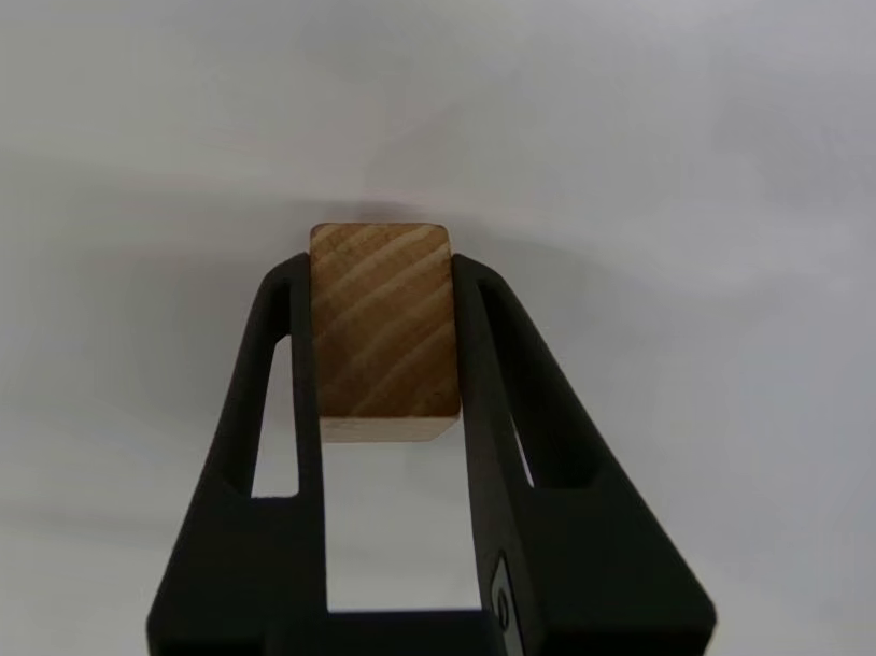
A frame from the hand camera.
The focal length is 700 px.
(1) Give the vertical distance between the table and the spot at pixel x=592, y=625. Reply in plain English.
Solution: Relative to the table, the height of the spot at pixel x=592, y=625 is 8.6 cm.
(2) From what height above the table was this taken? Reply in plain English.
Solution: The camera is 13.0 cm above the table.
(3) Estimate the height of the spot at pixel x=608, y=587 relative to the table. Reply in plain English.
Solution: Relative to the table, the height of the spot at pixel x=608, y=587 is 8.2 cm.
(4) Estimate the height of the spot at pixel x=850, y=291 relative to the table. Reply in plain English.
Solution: Measured up from the table, the spot at pixel x=850, y=291 is at 0.0 cm.
